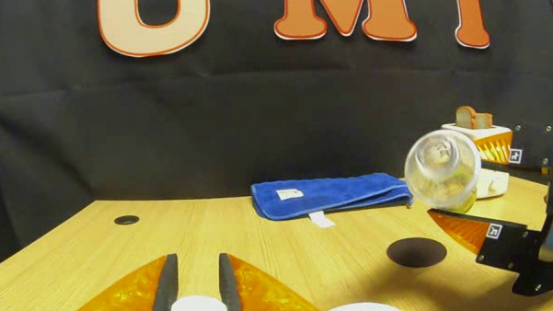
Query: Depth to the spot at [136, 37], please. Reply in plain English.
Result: The spot at [136, 37] lies at roughly 57.4cm from the camera.
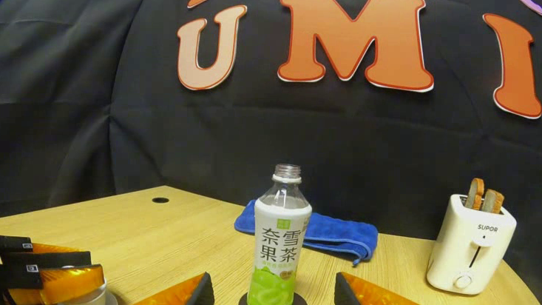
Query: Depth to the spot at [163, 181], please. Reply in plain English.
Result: The spot at [163, 181] lies at roughly 77.7cm from the camera.
